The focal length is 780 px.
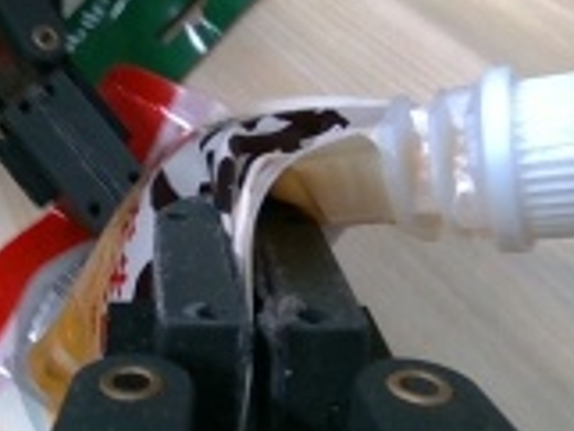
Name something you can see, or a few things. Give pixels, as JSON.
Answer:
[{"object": "film", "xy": [229, 158]}]

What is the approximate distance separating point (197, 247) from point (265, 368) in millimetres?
19

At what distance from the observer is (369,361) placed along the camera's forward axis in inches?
3.06

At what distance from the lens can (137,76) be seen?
0.197 metres

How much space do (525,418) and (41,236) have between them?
0.357 feet

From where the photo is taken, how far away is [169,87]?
0.196 meters

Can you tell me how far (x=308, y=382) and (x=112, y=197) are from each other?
0.330 feet

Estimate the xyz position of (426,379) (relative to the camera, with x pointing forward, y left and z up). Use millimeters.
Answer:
(74, -12, -15)

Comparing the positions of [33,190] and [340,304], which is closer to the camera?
[340,304]

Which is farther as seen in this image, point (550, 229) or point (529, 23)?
point (529, 23)

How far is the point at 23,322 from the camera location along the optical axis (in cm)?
17.1

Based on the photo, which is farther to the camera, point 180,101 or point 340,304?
point 180,101

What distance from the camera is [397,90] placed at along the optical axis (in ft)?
0.624

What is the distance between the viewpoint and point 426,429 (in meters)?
0.067

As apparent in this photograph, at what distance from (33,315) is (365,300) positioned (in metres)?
0.073

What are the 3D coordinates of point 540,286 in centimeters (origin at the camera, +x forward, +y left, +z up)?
(15.6, -4.6, -1.3)

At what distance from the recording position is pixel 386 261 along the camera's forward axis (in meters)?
0.167

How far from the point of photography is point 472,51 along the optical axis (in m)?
0.190
